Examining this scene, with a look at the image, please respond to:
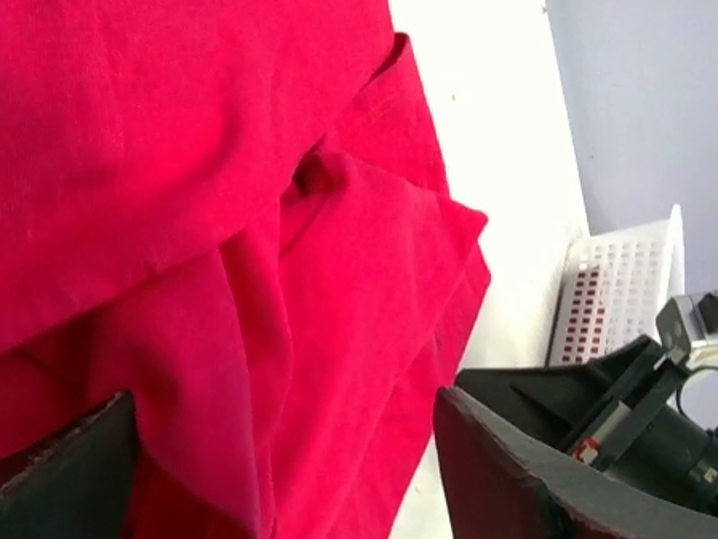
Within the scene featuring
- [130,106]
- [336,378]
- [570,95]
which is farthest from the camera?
[570,95]

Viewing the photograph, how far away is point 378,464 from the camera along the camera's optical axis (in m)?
0.33

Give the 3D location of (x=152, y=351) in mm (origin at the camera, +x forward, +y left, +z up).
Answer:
(146, 50, -20)

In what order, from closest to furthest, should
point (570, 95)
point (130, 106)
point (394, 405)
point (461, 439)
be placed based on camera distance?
point (461, 439), point (130, 106), point (394, 405), point (570, 95)

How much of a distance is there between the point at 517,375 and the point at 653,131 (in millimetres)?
399

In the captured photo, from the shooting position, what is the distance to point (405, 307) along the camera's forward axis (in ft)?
0.88

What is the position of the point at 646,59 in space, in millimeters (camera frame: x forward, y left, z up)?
(604, -268, 195)

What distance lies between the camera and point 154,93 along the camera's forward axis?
0.517 feet

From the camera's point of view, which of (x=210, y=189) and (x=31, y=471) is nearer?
(x=31, y=471)

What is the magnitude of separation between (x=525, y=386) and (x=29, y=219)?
330mm

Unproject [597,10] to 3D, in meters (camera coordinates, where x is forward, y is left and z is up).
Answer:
(0.579, -0.212, 0.231)

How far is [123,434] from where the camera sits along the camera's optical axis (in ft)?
0.43

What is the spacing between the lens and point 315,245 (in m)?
0.21

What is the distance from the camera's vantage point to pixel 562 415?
1.263ft

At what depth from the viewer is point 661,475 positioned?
1.177 feet

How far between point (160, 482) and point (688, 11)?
58.2 cm

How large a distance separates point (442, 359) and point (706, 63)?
41.9 cm

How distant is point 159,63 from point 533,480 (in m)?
0.13

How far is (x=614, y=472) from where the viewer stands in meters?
0.37

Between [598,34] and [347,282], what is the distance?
1.600 ft

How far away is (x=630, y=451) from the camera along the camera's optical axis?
1.189 ft

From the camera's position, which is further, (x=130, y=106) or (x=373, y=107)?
(x=373, y=107)
